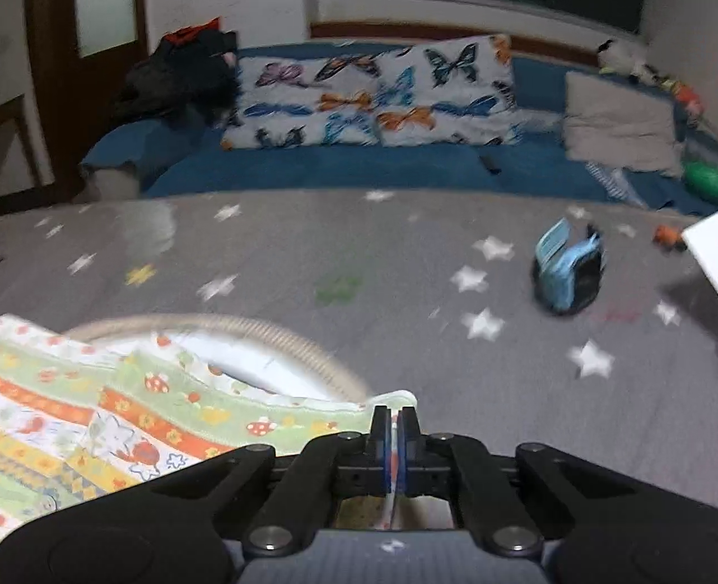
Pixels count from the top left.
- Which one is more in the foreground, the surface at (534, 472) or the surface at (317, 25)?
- the surface at (534, 472)
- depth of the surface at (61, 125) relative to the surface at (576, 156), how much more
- about 0.37 metres
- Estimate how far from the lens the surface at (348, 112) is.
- about 1.52 metres
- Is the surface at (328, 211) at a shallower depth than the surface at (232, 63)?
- yes
